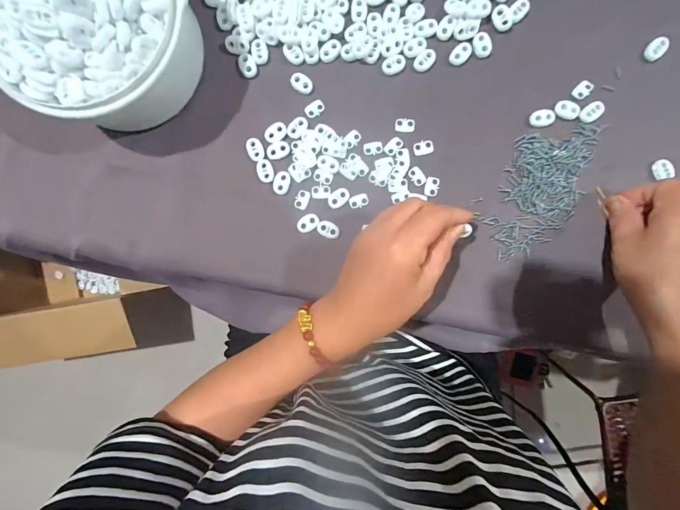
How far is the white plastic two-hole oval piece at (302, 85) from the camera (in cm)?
30.3
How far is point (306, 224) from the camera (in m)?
0.309
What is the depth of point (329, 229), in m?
0.309
